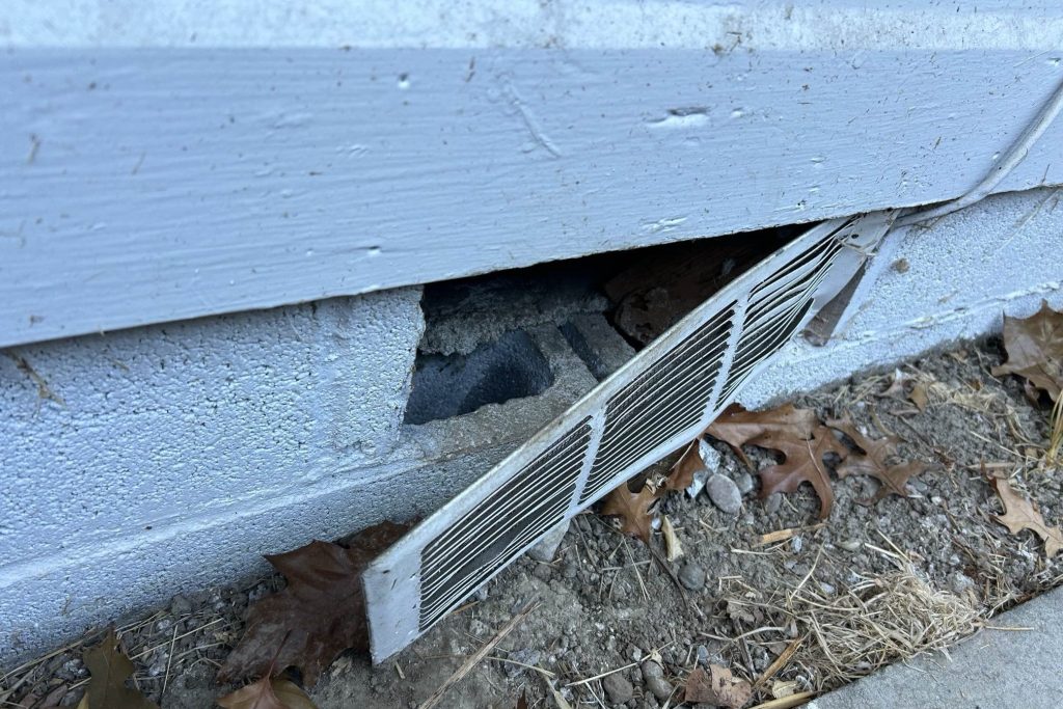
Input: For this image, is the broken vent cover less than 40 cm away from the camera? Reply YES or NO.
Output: NO.
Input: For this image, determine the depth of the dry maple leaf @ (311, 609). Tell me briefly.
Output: Approximately 59.9 cm.
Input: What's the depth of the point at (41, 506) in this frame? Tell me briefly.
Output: Roughly 52.1 cm from the viewpoint.
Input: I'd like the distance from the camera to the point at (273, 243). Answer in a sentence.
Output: The depth is 45.8 cm.
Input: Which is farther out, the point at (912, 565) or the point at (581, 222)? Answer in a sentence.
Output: My answer is the point at (912, 565).
